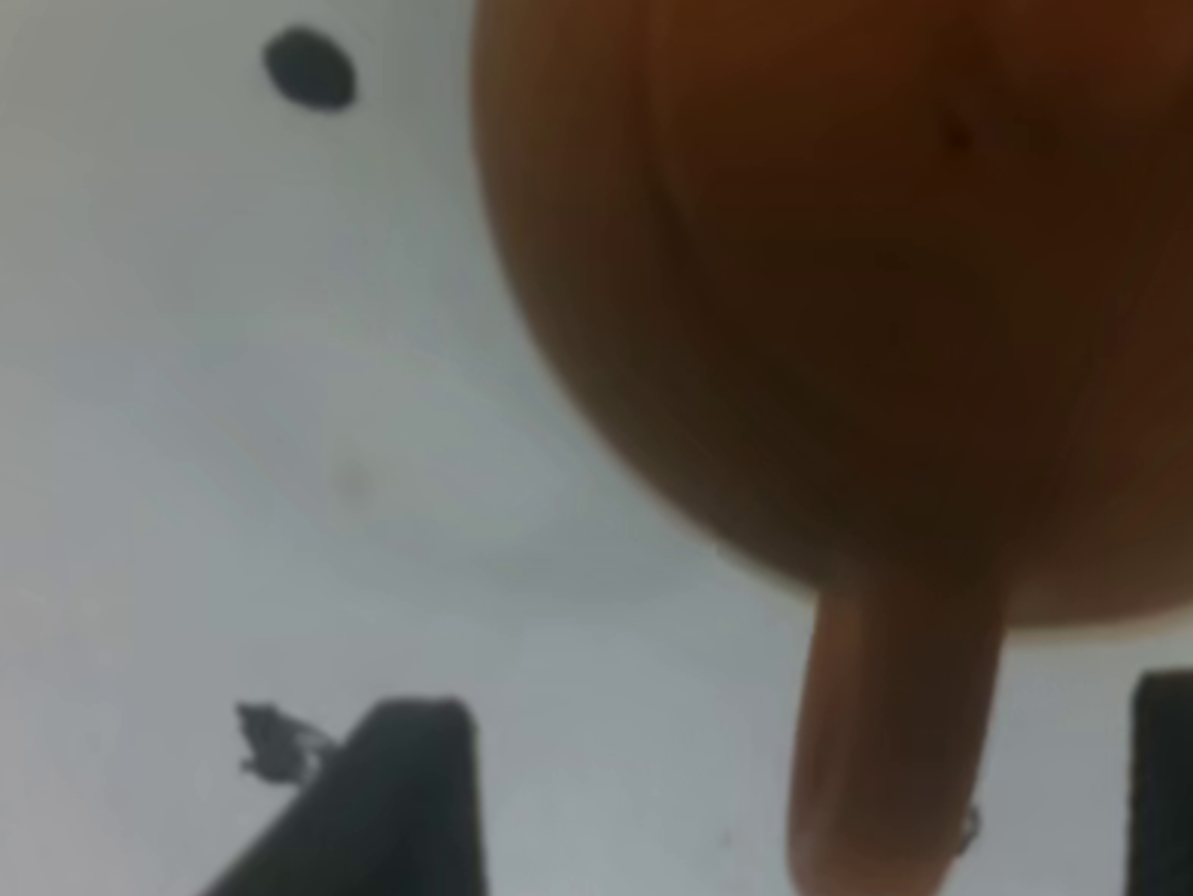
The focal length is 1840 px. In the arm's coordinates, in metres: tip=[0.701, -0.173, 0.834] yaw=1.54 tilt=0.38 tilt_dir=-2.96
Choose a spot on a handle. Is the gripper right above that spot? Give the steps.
Handle: at (887, 824)
Spot straight below the gripper: (781, 549)
Error right in the picture ≈ 0.009 m
Error up in the picture ≈ -0.015 m
Picture right, in the arm's axes = (cos(yaw), sin(yaw)) = (cos(1.54), sin(1.54)) = (0.031, 1.000)
Picture up, in the arm's axes = (-sin(yaw), cos(yaw)) = (-1.000, 0.031)
Move = error right × picture right + error up × picture up = 0.009 × (0.031, 1.000) + (-0.015) × (-1.000, 0.031) = (0.015, 0.009) m
Target = tip + move = (0.701, -0.173) + (0.015, 0.009) = (0.716, -0.164) m
Length of the move = √(0.015² + 0.009²) = 0.017 m
Lined up (within 0.02 m)? 0.017 < 0.02, so yes
